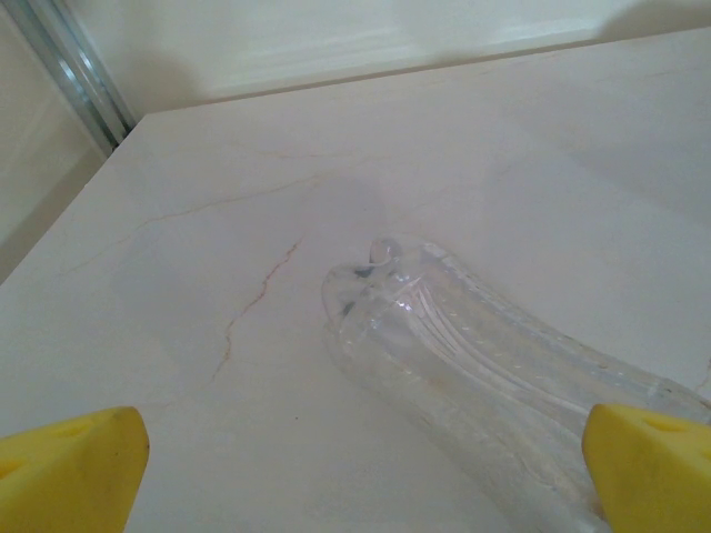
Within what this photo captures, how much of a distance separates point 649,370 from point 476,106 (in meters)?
0.236

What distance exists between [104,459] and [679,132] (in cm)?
33.0

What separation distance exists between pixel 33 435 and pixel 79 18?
46.8cm

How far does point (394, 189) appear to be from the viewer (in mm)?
281

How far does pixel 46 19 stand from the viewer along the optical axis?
1.280ft

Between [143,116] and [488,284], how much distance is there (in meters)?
0.431

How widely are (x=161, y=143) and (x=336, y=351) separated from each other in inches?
11.69

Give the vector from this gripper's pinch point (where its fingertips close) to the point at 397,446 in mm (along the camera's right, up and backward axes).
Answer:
(14, -34, -73)

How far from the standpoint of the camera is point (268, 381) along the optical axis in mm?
198

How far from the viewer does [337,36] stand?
40.1cm

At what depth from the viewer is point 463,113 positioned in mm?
330

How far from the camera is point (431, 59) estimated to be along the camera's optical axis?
1.349 ft

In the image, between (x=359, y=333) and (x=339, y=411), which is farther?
(x=359, y=333)

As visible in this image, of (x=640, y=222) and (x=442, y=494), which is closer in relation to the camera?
(x=442, y=494)

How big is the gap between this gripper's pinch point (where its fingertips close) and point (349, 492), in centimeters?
8.0

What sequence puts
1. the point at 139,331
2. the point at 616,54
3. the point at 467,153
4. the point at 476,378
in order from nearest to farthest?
the point at 476,378 → the point at 139,331 → the point at 467,153 → the point at 616,54

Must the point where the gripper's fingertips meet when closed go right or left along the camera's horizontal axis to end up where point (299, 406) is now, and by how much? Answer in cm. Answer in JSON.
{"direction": "left", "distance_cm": 2.6}

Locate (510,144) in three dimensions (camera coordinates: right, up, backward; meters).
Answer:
(0.103, 0.081, -0.291)

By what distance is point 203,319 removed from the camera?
0.233 meters

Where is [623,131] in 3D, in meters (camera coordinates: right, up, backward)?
(0.172, 0.086, -0.278)

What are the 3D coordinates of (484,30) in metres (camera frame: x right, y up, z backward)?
(0.116, 0.212, -0.389)

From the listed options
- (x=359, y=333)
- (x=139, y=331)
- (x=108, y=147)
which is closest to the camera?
(x=359, y=333)

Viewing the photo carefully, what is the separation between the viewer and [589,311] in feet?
0.629

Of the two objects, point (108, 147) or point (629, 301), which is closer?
point (629, 301)

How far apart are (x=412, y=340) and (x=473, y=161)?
5.66 inches

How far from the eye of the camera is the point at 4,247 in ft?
1.126

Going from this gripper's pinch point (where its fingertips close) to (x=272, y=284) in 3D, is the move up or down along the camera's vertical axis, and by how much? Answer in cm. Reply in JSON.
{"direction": "up", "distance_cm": 2.4}
